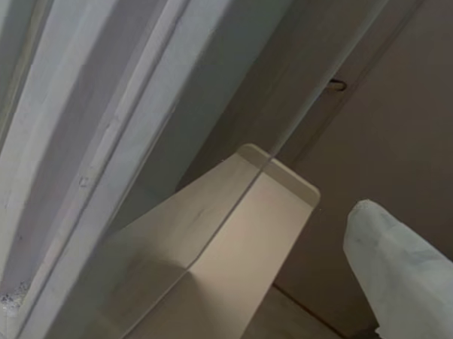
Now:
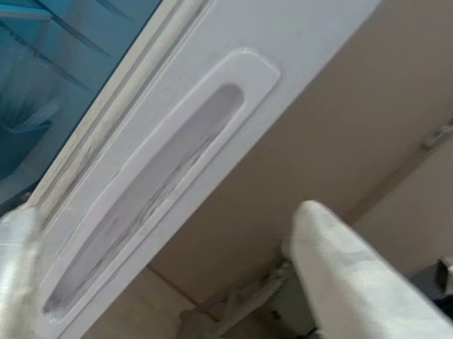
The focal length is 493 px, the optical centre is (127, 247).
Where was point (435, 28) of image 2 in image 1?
out of view
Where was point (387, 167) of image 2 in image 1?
out of view
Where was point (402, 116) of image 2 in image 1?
out of view
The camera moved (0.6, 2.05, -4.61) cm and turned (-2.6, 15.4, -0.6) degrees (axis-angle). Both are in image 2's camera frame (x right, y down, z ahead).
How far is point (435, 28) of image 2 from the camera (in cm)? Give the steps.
Match in image 1: out of view, so can't triangulate
Depth ~ 142.8 cm
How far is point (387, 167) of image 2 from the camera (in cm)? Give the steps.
Match in image 1: out of view, so can't triangulate
Depth ~ 161.6 cm
